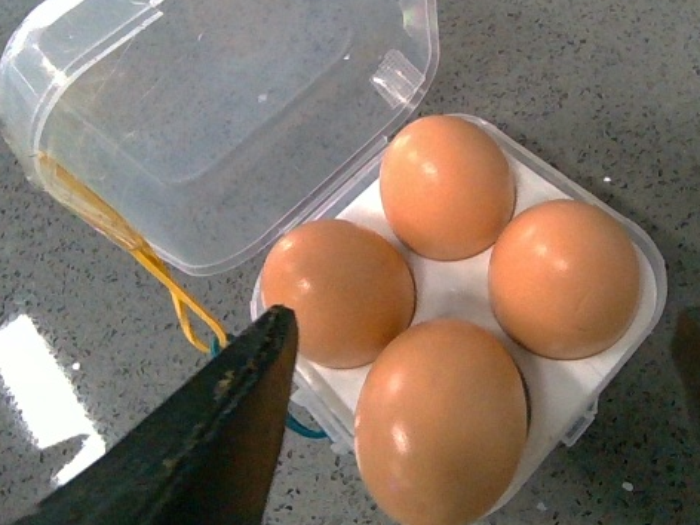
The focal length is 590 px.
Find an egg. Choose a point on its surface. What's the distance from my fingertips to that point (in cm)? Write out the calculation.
Where the fingertips would meet: pixel (473, 322), depth ≈ 10.0 cm
Egg: pixel (441, 430), depth ≈ 12.7 cm
Ahead = object depth - fingertip depth = 12.7 - 10.0 = 2.7 cm
Right of the fingertips ≈ -0.5 cm
Down from the fingertips ≈ 3.0 cm
Total distance = √(ahead² + right² + down²) = √(2.7² + (-0.5)² + 3.0²) = 4.1 cm
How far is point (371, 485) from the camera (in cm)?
13.1
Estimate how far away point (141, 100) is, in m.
0.14
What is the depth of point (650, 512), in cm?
16.6
